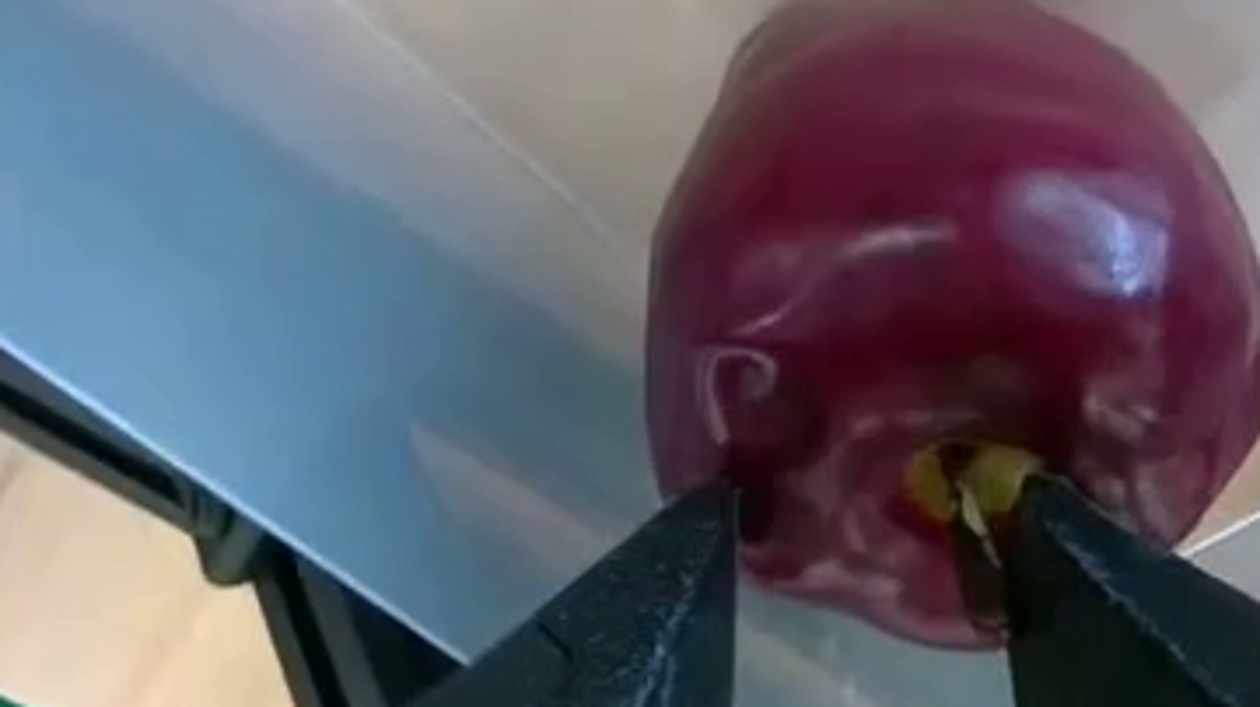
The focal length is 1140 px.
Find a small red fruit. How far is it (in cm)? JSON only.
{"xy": [974, 295], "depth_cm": 9.4}
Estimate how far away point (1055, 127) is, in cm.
9.7
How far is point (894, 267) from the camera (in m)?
0.094
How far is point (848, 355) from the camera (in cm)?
9.7
